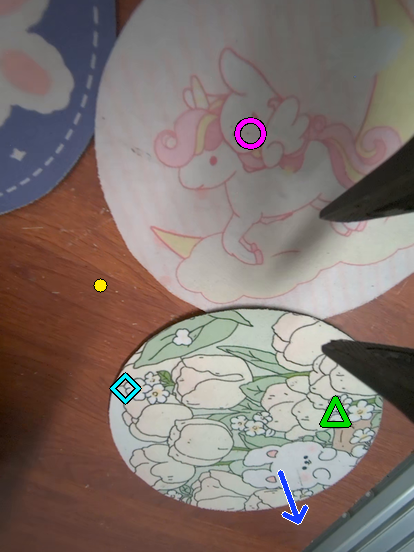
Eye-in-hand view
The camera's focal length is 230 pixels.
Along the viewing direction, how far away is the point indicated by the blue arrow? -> approximately 19.1 cm
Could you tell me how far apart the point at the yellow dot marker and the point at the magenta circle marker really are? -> approximately 10.7 cm
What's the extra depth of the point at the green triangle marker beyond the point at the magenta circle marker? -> approximately 4.7 cm
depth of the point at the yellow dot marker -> approximately 13.0 cm
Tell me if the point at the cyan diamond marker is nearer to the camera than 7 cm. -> no
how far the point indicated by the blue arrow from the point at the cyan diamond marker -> approximately 18.4 cm
